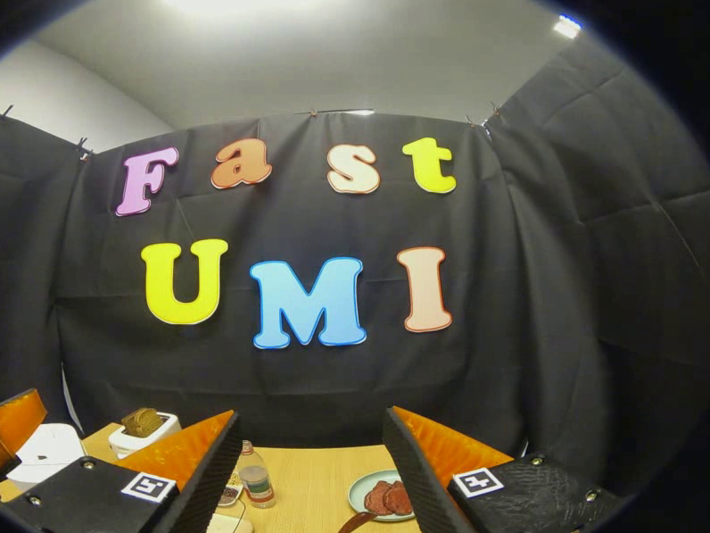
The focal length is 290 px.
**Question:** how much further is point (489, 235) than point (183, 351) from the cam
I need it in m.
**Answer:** 0.202 m

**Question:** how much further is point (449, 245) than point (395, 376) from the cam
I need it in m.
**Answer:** 0.135 m

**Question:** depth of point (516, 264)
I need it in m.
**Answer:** 0.972 m

